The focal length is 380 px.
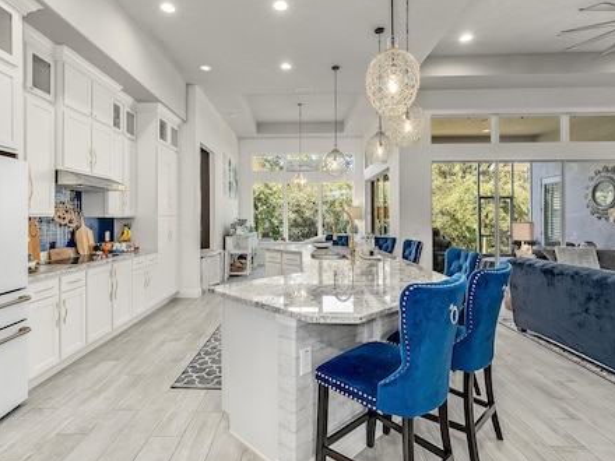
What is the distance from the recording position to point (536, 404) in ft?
9.39

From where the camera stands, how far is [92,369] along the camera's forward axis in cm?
328

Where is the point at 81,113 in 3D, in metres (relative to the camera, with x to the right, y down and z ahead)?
(-2.27, -1.17, 3.65)

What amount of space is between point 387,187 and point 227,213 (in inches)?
143

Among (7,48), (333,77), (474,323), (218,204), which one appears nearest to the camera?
(474,323)

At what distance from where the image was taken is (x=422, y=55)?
17.4 ft

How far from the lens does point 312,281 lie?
2.51 metres

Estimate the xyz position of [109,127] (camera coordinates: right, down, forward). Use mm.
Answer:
(-2274, -1179, 4199)

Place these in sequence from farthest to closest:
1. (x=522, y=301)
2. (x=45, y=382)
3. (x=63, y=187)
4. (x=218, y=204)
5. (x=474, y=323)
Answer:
1. (x=218, y=204)
2. (x=522, y=301)
3. (x=63, y=187)
4. (x=45, y=382)
5. (x=474, y=323)

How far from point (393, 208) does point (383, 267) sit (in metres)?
4.23

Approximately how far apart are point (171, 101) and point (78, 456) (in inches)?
180

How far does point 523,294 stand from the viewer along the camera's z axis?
177 inches

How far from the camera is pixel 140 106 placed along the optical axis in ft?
16.3

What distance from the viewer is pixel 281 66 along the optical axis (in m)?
5.52

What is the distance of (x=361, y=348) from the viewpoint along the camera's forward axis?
6.56ft

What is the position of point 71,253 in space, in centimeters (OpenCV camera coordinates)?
(-242, 23, 379)

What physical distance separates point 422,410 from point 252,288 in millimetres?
1076

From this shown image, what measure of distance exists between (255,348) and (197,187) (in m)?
4.51

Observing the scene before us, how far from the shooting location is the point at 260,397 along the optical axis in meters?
2.06

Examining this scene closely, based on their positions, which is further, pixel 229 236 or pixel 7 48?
pixel 229 236

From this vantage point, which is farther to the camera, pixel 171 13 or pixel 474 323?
pixel 171 13

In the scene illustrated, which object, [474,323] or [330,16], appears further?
[330,16]

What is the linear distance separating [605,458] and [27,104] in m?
4.58
